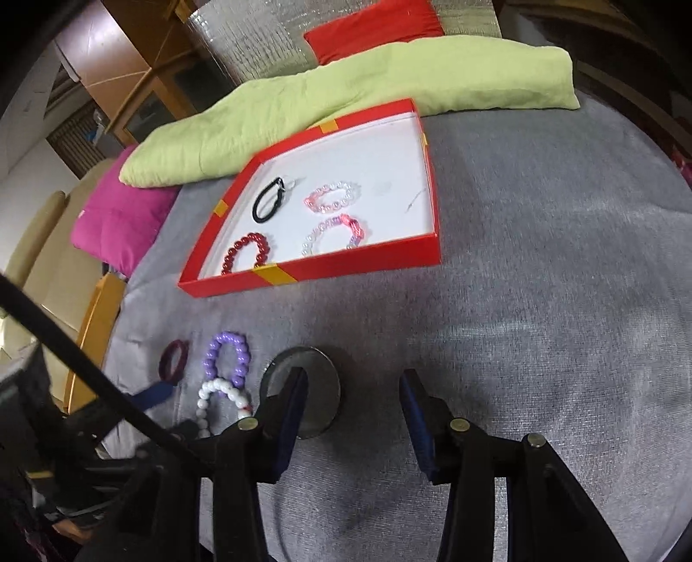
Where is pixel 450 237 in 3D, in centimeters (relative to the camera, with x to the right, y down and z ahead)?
(7.1, -4.7, 17.6)

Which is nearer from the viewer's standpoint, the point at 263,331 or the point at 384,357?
the point at 384,357

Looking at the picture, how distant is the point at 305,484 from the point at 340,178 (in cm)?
27.5

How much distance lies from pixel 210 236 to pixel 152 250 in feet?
0.794

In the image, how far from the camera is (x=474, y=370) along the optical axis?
12.9 centimetres

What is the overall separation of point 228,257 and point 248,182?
0.170 meters

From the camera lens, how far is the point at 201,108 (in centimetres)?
65.9

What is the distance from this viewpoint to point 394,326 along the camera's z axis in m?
0.161

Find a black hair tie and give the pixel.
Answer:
[268, 205]

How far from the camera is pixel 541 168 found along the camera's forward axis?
0.583ft

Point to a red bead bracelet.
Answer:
(247, 253)

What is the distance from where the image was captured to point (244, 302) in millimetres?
227

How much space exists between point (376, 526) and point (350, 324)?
128 millimetres

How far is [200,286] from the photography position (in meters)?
0.237

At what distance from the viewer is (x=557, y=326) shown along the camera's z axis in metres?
0.119

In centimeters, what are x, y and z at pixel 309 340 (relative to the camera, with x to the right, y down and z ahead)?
(-2.9, 2.5, 18.0)

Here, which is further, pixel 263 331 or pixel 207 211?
pixel 207 211

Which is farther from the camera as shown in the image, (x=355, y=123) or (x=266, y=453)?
(x=355, y=123)

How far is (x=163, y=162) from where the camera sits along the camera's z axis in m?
0.368
